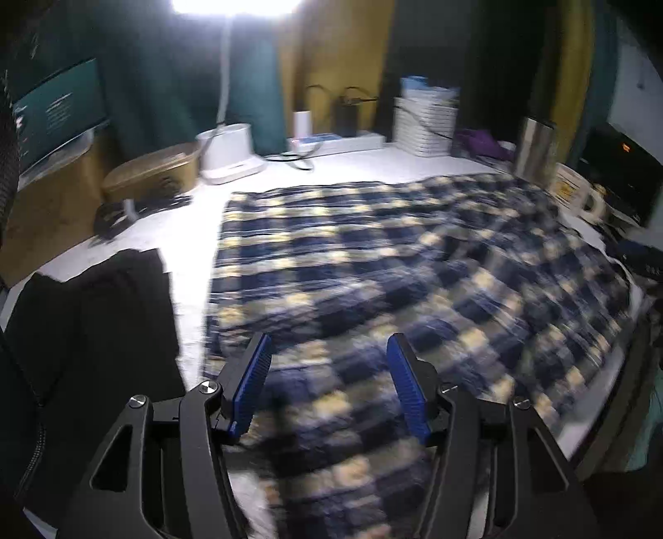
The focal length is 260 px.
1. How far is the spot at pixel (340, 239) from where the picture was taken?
That's 24.9 centimetres.
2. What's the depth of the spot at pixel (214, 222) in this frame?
That's 27.3 centimetres.
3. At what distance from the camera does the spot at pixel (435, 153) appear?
Estimated at 45.7 centimetres.
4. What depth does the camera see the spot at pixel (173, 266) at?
Maybe 22.0 centimetres.
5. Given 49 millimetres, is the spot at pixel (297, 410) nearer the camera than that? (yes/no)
no
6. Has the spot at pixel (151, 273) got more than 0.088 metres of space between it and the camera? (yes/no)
yes
